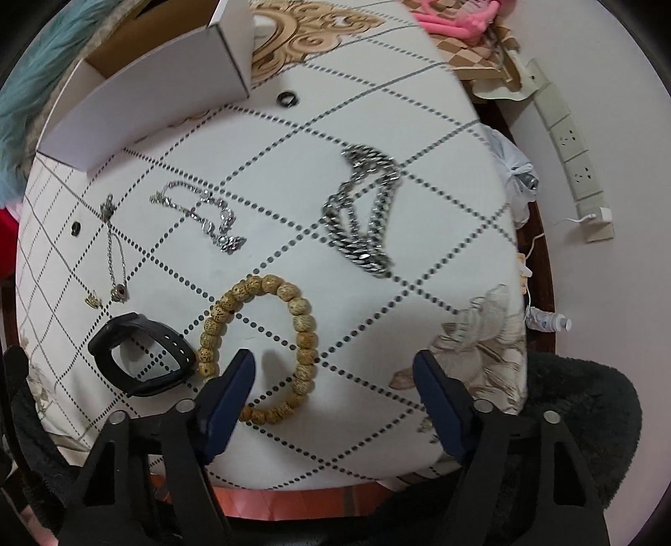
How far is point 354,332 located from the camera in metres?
0.132

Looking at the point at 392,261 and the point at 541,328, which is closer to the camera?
the point at 392,261

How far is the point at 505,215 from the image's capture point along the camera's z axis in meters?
0.131

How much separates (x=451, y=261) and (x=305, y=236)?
0.081 m

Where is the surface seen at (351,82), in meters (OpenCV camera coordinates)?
(0.012, -0.137, 0.136)

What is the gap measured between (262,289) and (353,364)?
0.062 meters

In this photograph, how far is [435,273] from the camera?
0.433 feet

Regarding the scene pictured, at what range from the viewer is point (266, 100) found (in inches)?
5.38

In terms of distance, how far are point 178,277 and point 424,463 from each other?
190 mm

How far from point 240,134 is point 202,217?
5.8 cm

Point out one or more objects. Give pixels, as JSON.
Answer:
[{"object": "black band", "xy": [143, 357]}, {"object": "heavy silver curb chain", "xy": [363, 221]}, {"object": "finer silver chain", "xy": [201, 212]}]

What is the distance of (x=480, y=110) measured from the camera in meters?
0.525

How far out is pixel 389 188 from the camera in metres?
0.133

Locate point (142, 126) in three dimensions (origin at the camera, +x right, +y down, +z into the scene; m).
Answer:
(-0.142, -0.118, 0.125)

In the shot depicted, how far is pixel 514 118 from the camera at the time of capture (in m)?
0.449

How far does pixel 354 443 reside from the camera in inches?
5.13
